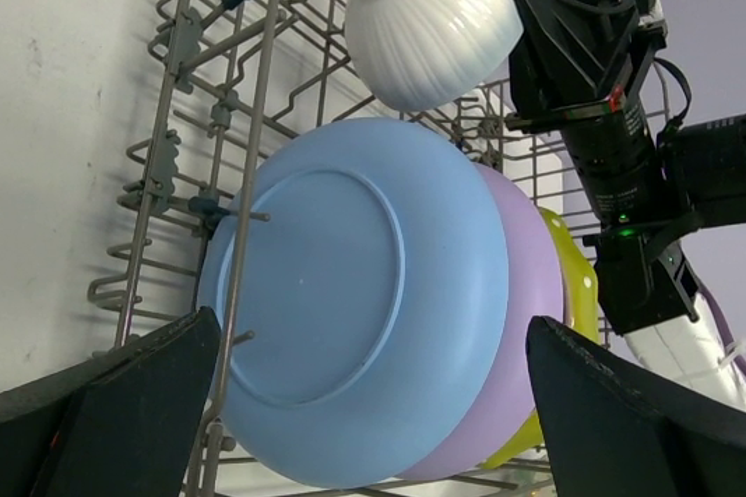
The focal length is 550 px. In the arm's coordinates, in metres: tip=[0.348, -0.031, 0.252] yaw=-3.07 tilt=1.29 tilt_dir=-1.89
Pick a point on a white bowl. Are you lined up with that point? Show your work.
White bowl: at (432, 23)
Spot straight below the gripper: (27, 347)
Error right in the picture ≈ 0.102 m
Error up in the picture ≈ 0.172 m
Picture right, in the arm's axes = (cos(yaw), sin(yaw)) = (cos(-3.07), sin(-3.07)) = (-0.997, -0.072)
Picture up, in the arm's axes = (-sin(yaw), cos(yaw)) = (0.072, -0.997)
Move = error right · picture right + error up · picture up = 0.102 · (-0.997, -0.072) + 0.172 · (0.072, -0.997) = (-0.089, -0.179) m
Goal = tip + move = (0.348, -0.031) + (-0.089, -0.179) = (0.259, -0.210) m
Distance to move = √((-0.089)² + (-0.179)²) = 0.200 m
Lined up (within 0.02 m)? 0.200 ≥ 0.02, so no
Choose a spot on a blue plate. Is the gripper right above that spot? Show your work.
Blue plate: at (373, 302)
Spot straight below the gripper: (27, 347)
Error right in the picture ≈ 0.071 m
Error up in the picture ≈ 0.019 m
Picture right, in the arm's axes = (cos(yaw), sin(yaw)) = (cos(-3.07), sin(-3.07)) = (-0.997, -0.072)
Picture up, in the arm's axes = (-sin(yaw), cos(yaw)) = (0.072, -0.997)
Move = error right · picture right + error up · picture up = 0.071 · (-0.997, -0.072) + 0.019 · (0.072, -0.997) = (-0.069, -0.024) m
Goal = tip + move = (0.348, -0.031) + (-0.069, -0.024) = (0.279, -0.055) m
Distance to move = √((-0.069)² + (-0.024)²) = 0.073 m
Lined up (within 0.02 m)? 0.073 ≥ 0.02, so no
